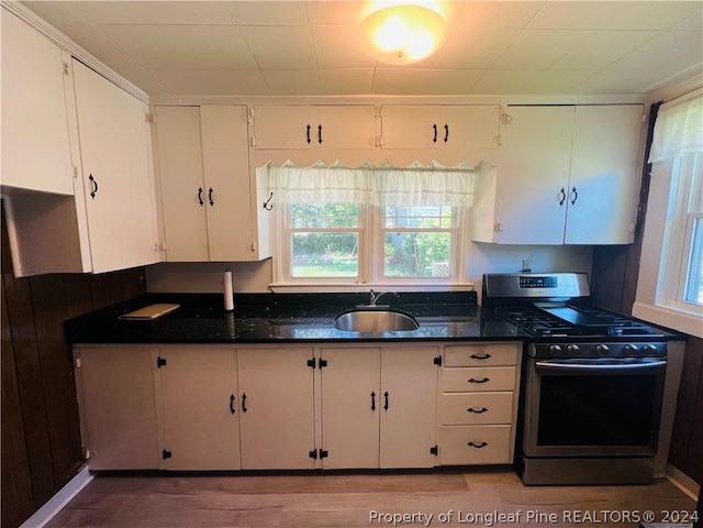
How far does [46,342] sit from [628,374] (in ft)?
10.2

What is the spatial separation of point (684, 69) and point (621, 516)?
94.7 inches

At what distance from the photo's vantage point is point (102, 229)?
64.9 inches

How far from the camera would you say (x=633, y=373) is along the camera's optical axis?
1726mm

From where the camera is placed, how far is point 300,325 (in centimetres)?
199

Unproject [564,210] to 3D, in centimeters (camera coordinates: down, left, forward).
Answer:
(-36, -145, 212)

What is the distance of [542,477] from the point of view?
1801 mm

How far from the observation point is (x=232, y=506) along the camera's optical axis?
1.68 meters

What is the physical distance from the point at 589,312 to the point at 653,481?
1.00m

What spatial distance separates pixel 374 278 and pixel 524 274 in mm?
1147

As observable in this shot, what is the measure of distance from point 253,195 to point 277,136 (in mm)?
413

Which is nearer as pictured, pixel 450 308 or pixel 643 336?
pixel 643 336

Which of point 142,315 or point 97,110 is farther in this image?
point 142,315

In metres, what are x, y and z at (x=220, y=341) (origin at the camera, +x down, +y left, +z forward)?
(0.43, 0.73, 1.73)

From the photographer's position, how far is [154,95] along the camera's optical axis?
1.98m

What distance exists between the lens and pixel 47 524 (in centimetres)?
158

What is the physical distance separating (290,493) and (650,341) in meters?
2.20

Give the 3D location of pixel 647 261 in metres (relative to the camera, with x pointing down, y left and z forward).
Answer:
(-0.02, -1.90, 2.00)

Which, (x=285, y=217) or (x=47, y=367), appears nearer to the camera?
(x=47, y=367)

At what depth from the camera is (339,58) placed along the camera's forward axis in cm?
156

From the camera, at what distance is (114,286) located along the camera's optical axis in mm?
2072
